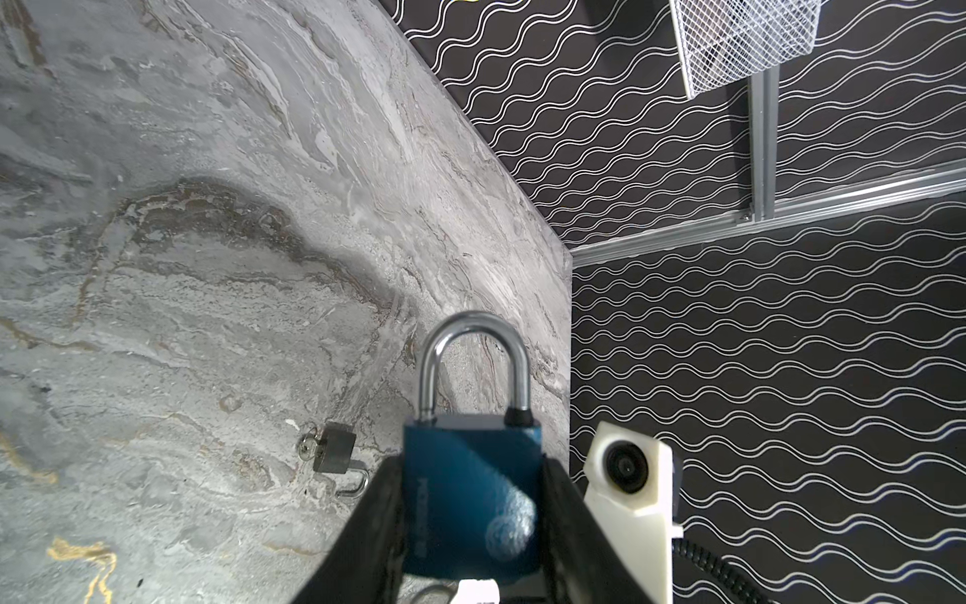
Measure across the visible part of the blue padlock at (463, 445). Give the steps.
True size ≈ 3.5 cm
Edges: (403, 444), (541, 447)
Size in the image = √((541 - 403)² + (447 - 444)²) = 138 px
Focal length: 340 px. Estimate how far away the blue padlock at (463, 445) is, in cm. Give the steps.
Distance from the camera = focal length × true size / size in the image = 340 × 3.5 / 138 = 8.6 cm
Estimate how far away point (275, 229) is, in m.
0.292
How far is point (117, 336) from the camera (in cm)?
20.8
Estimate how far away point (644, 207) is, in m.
0.748
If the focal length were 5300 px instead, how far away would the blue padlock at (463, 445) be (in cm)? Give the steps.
Distance from the camera = focal length × true size / size in the image = 5300 × 3.5 / 138 = 134.4 cm
